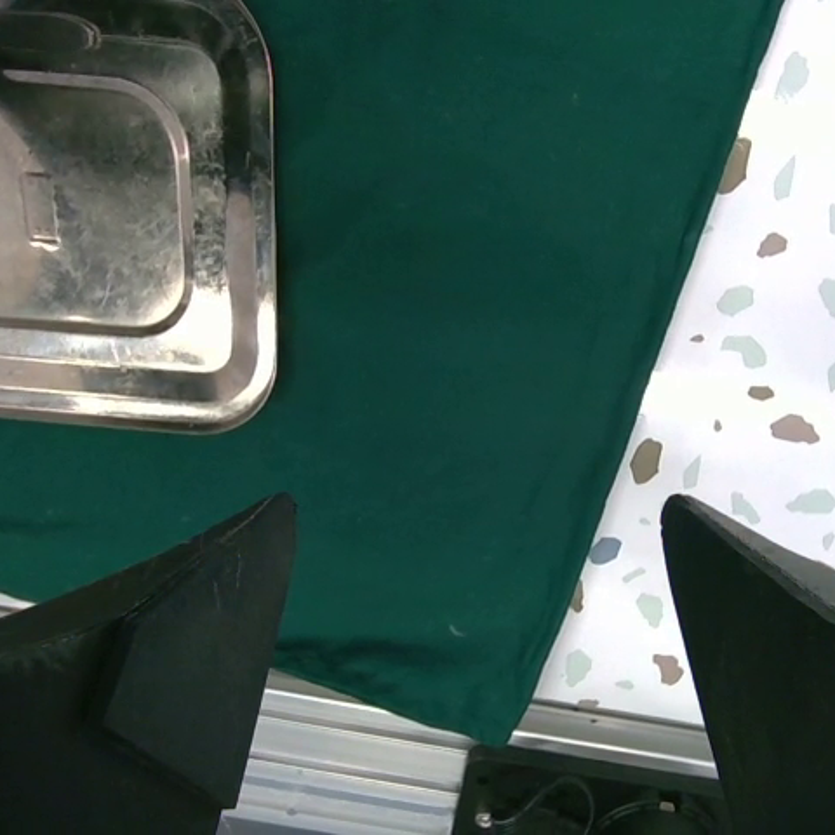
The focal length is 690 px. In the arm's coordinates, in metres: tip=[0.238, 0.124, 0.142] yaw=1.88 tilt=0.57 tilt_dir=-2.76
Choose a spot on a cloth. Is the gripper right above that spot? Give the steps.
Cloth: pixel (498, 169)
Where the gripper would land: (495, 374)
Gap right in the picture ≈ 0.001 m
Gap up in the picture ≈ 0.077 m
Picture right, in the arm's axes = (cos(yaw), sin(yaw)) = (cos(1.88), sin(1.88)) = (-0.304, 0.953)
Picture up, in the arm's axes = (-sin(yaw), cos(yaw)) = (-0.953, -0.304)
Move = gap right * picture right + gap up * picture up = 0.001 * (-0.304, 0.953) + 0.077 * (-0.953, -0.304) = (-0.074, -0.022) m
Goal = tip + move = (0.238, 0.124) + (-0.074, -0.022) = (0.164, 0.102) m
Distance to move = sqrt((-0.074)^2 + (-0.022)^2) = 0.077 m
Lined up (within 0.02 m)? 0.077 >= 0.02, so no
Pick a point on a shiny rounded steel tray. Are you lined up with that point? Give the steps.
Shiny rounded steel tray: pixel (96, 247)
Where the gripper would land: (495, 374)
Gap right in the picture ≈ -0.153 m
Gap up in the picture ≈ 0.051 m
Picture right, in the arm's axes = (cos(yaw), sin(yaw)) = (cos(1.88), sin(1.88)) = (-0.304, 0.953)
Picture up, in the arm's axes = (-sin(yaw), cos(yaw)) = (-0.953, -0.304)
Move = gap right * picture right + gap up * picture up = -0.153 * (-0.304, 0.953) + 0.051 * (-0.953, -0.304) = (-0.002, -0.161) m
Goal = tip + move = (0.238, 0.124) + (-0.002, -0.161) = (0.236, -0.037) m
Distance to move = sqrt((-0.002)^2 + (-0.161)^2) = 0.161 m
Lined up (within 0.02 m)? 0.161 >= 0.02, so no
